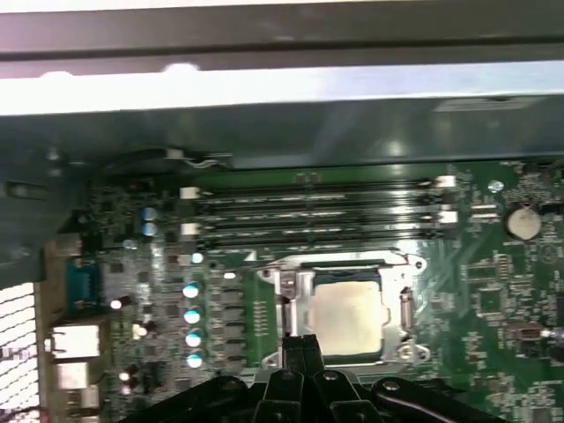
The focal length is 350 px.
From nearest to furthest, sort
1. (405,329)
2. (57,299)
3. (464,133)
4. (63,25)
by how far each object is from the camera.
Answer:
(63,25) → (464,133) → (57,299) → (405,329)

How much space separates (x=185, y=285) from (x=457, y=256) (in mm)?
168

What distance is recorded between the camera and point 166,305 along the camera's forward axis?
0.696 feet

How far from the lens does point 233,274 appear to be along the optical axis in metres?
0.209

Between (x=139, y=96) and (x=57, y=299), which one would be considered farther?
(x=57, y=299)

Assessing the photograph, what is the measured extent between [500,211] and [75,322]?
258 millimetres

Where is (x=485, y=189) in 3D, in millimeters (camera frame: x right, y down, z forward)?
(129, -16, 219)

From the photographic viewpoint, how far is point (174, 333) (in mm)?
212

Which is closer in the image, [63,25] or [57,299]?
[63,25]

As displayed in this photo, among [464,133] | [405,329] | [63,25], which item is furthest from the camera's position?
[405,329]

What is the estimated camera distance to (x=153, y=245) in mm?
212

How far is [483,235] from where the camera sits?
8.60 inches

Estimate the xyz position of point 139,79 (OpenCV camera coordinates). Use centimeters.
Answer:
(-2.6, -2.5, 6.5)

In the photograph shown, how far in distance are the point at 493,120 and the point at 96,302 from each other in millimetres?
224

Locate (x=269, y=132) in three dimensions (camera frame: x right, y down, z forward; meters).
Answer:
(-0.004, -0.033, 0.141)

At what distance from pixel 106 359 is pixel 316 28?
0.213 m

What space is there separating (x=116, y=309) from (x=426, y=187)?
201 millimetres

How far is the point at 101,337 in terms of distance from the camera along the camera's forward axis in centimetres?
18.9

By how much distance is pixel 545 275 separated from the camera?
0.720ft

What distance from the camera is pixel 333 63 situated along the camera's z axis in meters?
0.066

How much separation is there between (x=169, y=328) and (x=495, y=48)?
0.208 metres

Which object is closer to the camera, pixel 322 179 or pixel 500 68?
pixel 500 68

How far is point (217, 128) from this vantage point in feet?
0.439
